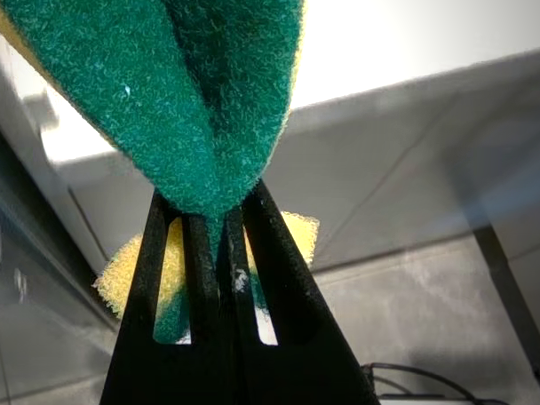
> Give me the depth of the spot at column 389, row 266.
The camera is 1144 millimetres from the spot at column 389, row 266.
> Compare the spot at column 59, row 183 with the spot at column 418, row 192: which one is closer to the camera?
Going with the spot at column 59, row 183.
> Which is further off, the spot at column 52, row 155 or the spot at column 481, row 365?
My answer is the spot at column 481, row 365.
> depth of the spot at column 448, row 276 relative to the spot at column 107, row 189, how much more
About 751 millimetres further away.
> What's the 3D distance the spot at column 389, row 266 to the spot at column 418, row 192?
Roughly 427 millimetres in a straight line.
